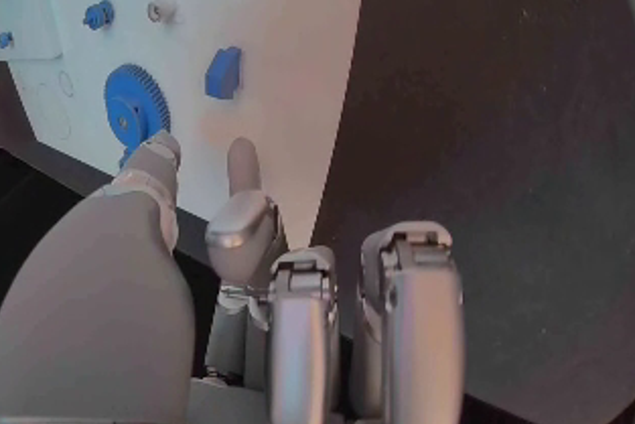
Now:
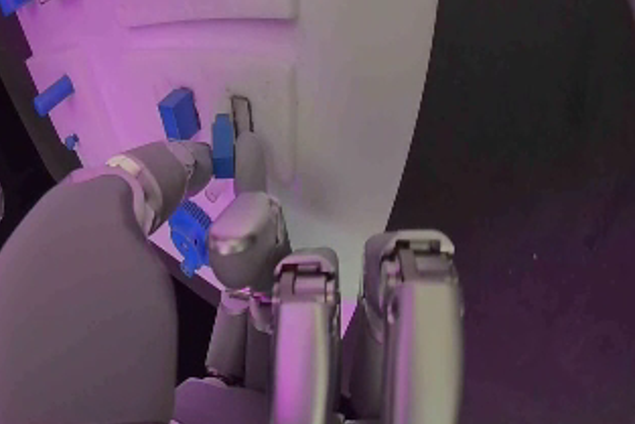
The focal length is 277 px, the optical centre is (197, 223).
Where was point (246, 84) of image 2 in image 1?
out of view
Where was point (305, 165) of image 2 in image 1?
out of view
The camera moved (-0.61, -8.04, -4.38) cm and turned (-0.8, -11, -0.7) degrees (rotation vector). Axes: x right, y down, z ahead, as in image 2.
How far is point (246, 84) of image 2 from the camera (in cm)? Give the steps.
In image 1: out of view, so can't triangulate
Depth by eye ≈ 12.1 cm
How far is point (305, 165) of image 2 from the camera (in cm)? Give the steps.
In image 1: out of view, so can't triangulate
Depth by eye ≈ 13.4 cm
